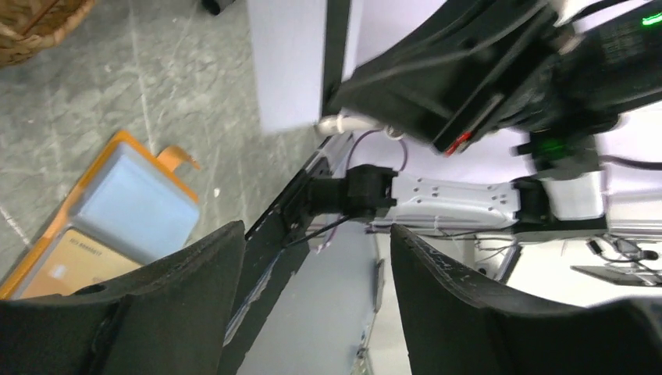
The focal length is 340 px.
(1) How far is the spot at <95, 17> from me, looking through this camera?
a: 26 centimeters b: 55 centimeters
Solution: a
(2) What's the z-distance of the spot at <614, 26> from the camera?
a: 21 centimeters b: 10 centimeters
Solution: a
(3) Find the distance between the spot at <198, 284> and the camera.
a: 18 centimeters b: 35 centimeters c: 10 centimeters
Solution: c
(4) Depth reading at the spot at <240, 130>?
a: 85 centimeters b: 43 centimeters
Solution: b
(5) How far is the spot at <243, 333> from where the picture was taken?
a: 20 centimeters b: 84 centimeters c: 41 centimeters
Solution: c
